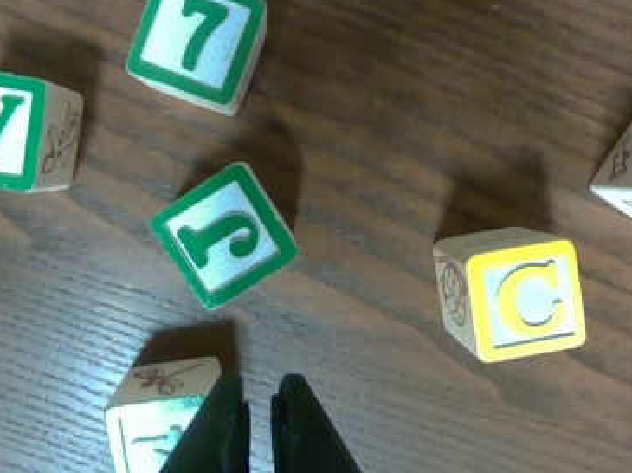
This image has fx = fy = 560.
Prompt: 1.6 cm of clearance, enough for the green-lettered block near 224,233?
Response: No.

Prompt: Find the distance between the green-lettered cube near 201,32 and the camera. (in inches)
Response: Approximately 5.8 in.

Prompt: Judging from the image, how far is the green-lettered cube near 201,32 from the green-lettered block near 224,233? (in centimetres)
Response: Approximately 5.3 cm.

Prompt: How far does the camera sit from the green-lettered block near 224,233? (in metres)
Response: Approximately 0.150 m.

